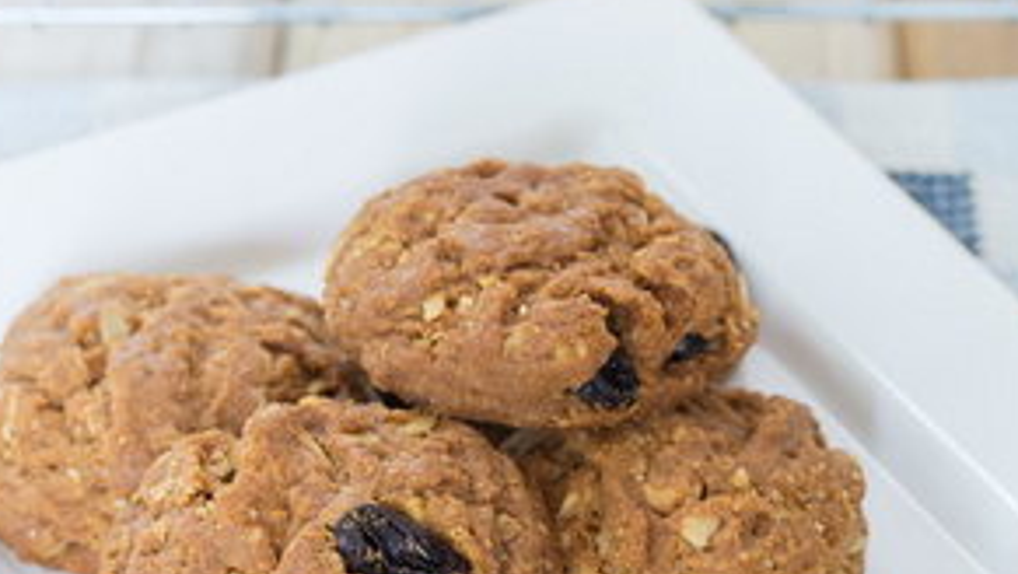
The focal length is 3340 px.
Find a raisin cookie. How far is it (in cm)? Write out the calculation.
Pixel: (536, 295)
Edge pixels: (327, 278), (753, 316)
Apparent span = √((753 − 327)² + (316 − 278)²) = 428 px
Physical span ≈ 5.2 cm
Depth = focal length × physical span ÷ apparent span = 3340 × 5.2 ÷ 428 = 40.6 cm
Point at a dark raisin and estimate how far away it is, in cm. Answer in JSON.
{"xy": [404, 561], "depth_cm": 38.1}
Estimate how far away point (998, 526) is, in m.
0.432
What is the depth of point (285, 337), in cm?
42.7
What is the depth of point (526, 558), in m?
0.391
